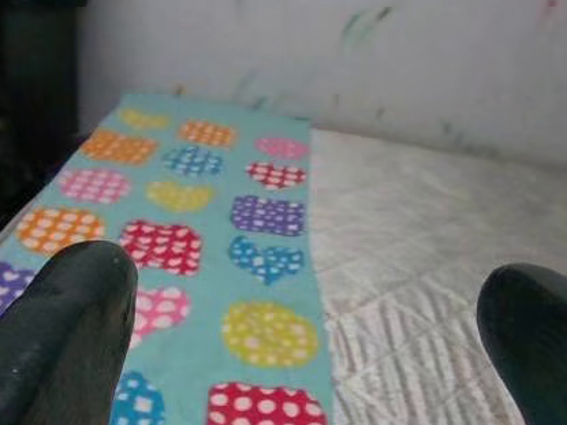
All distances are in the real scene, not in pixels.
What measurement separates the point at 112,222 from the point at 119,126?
408mm

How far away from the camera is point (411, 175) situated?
1322 mm

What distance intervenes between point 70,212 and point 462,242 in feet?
2.31

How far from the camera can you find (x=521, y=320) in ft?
0.30

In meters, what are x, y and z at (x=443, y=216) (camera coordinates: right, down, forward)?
(0.329, 0.010, 1.150)

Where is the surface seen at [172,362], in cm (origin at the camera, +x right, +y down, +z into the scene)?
(-13.1, 17.9, 65.0)

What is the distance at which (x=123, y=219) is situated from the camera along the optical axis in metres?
0.91

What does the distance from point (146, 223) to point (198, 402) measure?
1.277ft

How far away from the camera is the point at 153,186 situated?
3.383 feet

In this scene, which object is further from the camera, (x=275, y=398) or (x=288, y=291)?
(x=288, y=291)

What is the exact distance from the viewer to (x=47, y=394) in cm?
6.3

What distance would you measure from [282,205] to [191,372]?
0.48m

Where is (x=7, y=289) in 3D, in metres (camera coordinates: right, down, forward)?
(-0.354, 0.099, 0.706)

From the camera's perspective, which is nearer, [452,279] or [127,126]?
[452,279]

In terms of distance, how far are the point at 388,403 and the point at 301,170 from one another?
0.66 meters

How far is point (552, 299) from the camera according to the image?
0.08 m

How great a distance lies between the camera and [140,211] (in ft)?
3.10

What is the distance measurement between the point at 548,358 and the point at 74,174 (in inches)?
40.32

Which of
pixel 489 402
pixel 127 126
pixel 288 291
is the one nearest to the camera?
pixel 489 402

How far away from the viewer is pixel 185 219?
94.8 centimetres

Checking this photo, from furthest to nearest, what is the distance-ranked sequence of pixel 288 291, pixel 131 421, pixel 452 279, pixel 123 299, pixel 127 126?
pixel 127 126, pixel 452 279, pixel 288 291, pixel 131 421, pixel 123 299

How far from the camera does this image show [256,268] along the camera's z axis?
2.815 feet

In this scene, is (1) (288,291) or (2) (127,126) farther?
(2) (127,126)
